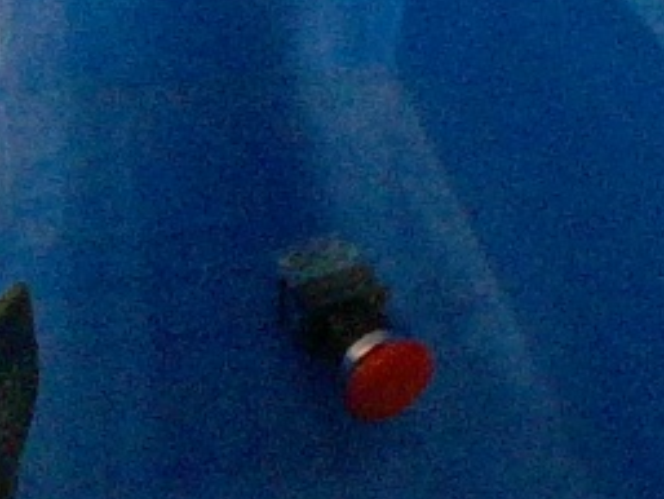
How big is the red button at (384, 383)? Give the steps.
Physical size ~ 3.7 cm
Endpoints: (353, 415), (422, 346)
Apparent size = sqrt((422 - 353)**2 + (415 - 346)**2) = 98 px
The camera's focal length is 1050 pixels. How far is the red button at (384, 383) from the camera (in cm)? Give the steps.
Depth = focal length * physical size / apparent size = 1050 * 3.7 / 98 = 39.6 cm
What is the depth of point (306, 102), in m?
0.579
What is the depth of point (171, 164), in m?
0.527
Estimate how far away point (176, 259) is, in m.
0.472
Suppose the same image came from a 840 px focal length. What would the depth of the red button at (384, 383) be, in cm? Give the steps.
Depth = focal length * physical size / apparent size = 840 * 3.7 / 98 = 31.7 cm
